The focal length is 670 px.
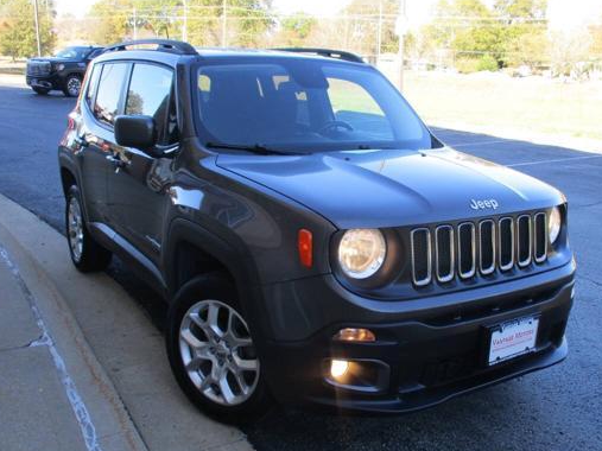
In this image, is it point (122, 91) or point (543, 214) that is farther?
point (122, 91)

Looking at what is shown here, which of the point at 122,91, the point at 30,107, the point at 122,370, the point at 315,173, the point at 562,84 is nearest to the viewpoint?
the point at 315,173

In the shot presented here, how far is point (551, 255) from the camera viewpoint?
331 centimetres

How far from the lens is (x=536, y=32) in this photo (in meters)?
78.4

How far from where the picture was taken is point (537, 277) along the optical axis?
3.11 metres

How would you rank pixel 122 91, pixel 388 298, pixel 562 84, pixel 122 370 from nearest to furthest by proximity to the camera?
pixel 388 298 < pixel 122 370 < pixel 122 91 < pixel 562 84

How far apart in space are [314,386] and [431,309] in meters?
0.58

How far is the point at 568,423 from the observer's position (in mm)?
3458

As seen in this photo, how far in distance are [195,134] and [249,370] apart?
1.33 metres

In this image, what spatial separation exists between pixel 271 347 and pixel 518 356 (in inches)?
46.5

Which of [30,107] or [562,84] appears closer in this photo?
[30,107]

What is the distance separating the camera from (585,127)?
21.9 meters

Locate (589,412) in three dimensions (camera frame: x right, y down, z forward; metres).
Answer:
(1.57, 1.02, 3.56)

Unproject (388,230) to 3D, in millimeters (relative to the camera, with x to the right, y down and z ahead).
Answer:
(361, 22, 2720)

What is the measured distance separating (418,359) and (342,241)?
1.91ft

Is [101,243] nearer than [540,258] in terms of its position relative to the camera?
No

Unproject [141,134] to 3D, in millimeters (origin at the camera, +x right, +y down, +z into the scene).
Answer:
(-873, -499, 3693)

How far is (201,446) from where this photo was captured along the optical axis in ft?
10.4

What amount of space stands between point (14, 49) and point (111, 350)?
59.5 metres

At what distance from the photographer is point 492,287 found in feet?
9.57

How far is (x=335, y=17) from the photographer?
2950 inches

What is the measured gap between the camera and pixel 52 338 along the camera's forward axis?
420 centimetres

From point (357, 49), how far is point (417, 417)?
72.5 metres
